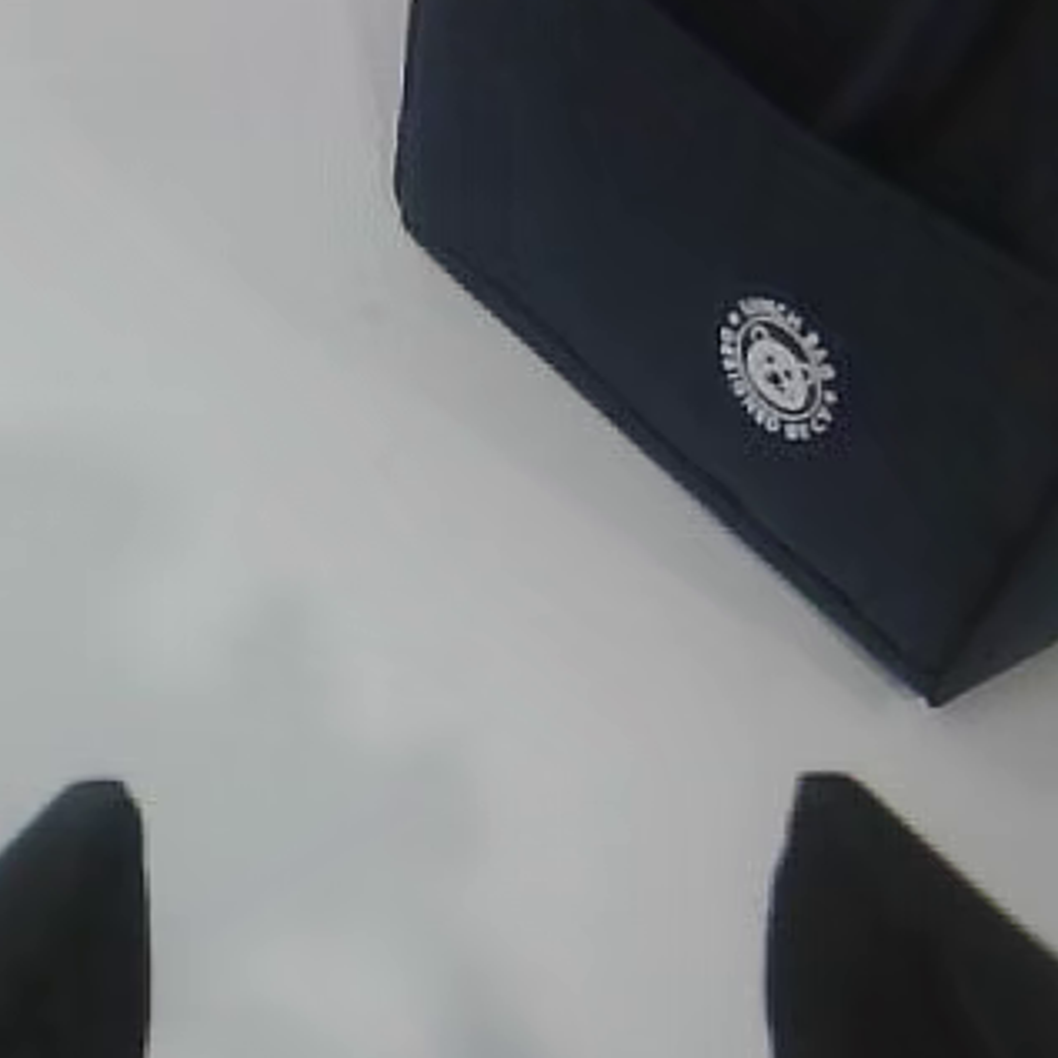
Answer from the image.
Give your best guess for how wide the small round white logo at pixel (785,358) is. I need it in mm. It's about 34 mm across.
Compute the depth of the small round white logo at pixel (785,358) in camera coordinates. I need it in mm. 359 mm.
